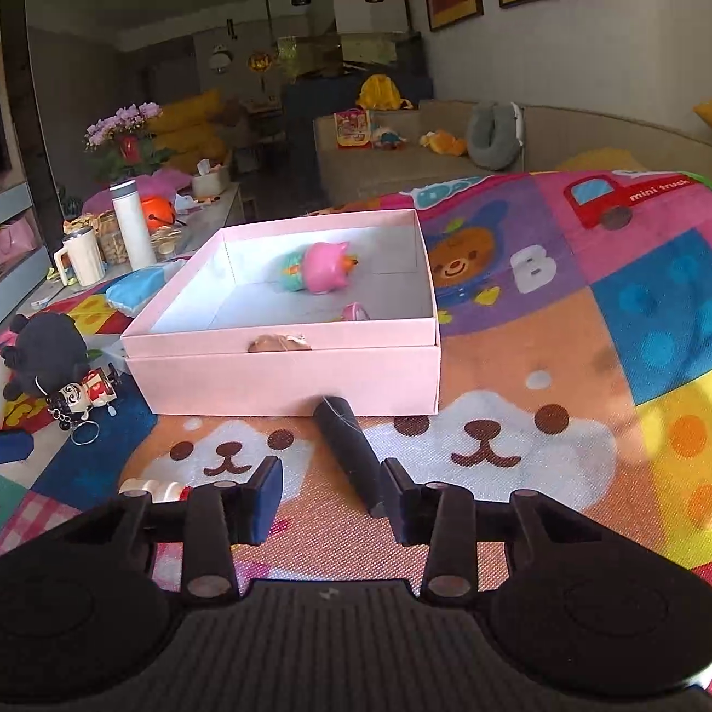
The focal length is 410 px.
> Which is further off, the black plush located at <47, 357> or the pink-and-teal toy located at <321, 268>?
The pink-and-teal toy.
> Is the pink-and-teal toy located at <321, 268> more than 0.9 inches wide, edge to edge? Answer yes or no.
Yes.
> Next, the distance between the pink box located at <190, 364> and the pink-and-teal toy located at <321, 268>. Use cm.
16.7 centimetres.
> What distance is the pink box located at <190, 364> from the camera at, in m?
0.242 metres.
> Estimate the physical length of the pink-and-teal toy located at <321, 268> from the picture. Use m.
0.068 metres.
